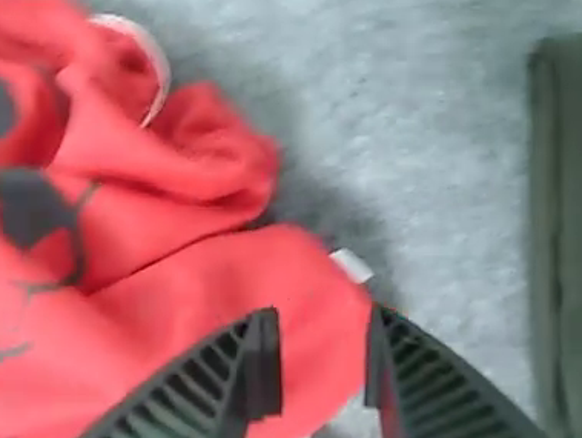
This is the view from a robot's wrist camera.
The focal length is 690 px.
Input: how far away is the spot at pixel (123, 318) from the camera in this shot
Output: 0.193 meters
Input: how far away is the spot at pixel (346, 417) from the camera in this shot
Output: 0.266 meters
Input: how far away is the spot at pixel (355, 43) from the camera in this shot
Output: 0.260 meters
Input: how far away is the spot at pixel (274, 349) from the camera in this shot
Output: 0.121 meters
